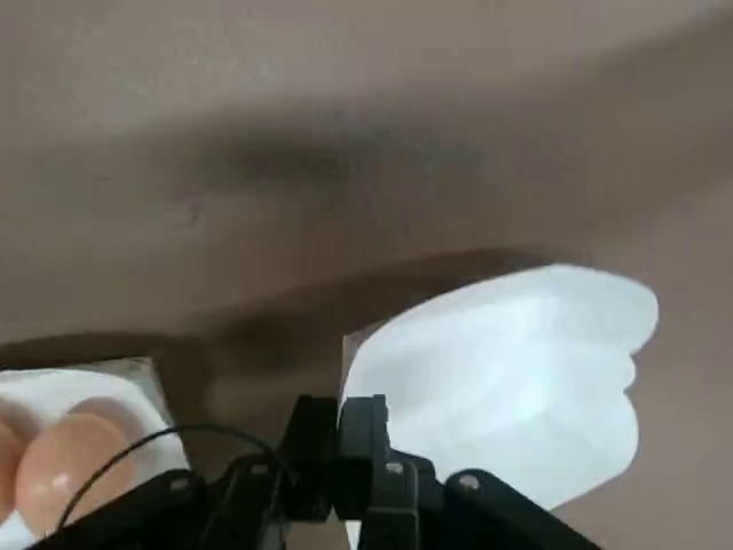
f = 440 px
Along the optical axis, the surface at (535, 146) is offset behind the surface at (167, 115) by 0.037 m.
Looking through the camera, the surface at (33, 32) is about 0.158 m away.
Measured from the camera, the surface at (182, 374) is 0.212 m away.
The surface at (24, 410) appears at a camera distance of 0.195 m.
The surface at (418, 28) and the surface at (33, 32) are 0.144 m apart.
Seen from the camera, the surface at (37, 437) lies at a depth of 0.192 m.
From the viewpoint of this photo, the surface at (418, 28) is 0.184 m away.
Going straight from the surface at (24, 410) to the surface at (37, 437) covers 0.014 m.
